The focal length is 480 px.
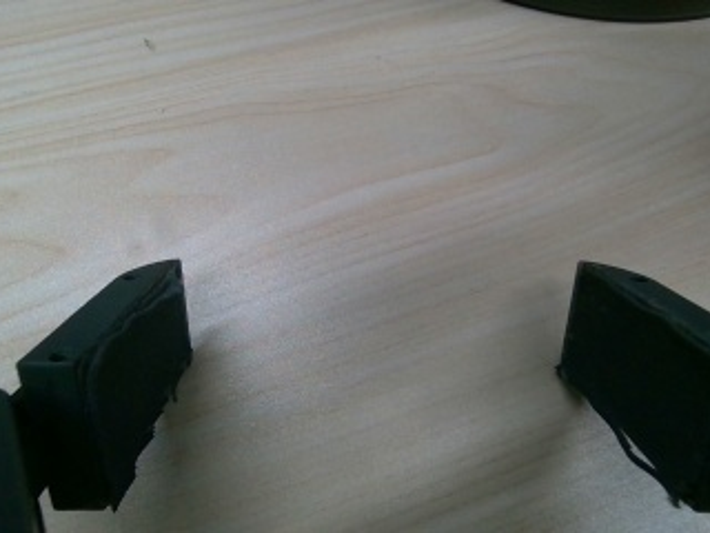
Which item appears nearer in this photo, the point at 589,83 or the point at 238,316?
the point at 238,316

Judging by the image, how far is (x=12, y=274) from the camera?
0.373 ft

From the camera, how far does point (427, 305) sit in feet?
0.382

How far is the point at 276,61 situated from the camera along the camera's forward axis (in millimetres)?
153

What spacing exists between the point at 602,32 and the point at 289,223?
127mm

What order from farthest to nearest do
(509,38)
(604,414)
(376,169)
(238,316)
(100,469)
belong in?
1. (509,38)
2. (376,169)
3. (238,316)
4. (604,414)
5. (100,469)

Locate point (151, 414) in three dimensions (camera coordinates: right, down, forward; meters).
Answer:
(-0.033, 0.024, 0.076)

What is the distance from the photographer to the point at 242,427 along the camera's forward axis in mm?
101

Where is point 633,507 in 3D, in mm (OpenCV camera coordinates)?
(55, 48, 97)

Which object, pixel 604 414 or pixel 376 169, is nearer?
pixel 604 414

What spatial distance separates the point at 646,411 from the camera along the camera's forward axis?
0.246 ft

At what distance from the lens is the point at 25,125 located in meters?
0.137

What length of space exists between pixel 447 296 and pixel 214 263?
58 mm

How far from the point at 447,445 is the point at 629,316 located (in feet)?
0.147

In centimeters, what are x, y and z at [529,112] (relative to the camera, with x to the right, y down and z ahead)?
(5.2, -4.6, 14.7)

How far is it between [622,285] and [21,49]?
18.4 cm

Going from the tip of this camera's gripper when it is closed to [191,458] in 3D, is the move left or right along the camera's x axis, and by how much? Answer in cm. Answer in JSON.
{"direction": "left", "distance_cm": 3.9}

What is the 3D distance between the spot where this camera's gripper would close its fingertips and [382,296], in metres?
0.003

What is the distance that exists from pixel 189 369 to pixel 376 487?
4.7 cm

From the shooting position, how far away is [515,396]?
10.7 centimetres

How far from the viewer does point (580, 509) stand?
9.7cm

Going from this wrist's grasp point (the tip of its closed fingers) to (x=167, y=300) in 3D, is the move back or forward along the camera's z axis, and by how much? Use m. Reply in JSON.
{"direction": "back", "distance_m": 0.032}

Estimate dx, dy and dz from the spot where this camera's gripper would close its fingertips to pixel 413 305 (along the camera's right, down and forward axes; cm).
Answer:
(0.9, 0.2, 0.2)

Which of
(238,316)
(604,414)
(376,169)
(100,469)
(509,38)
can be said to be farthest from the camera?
(509,38)

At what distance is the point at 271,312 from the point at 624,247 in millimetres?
91

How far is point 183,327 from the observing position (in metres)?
0.088
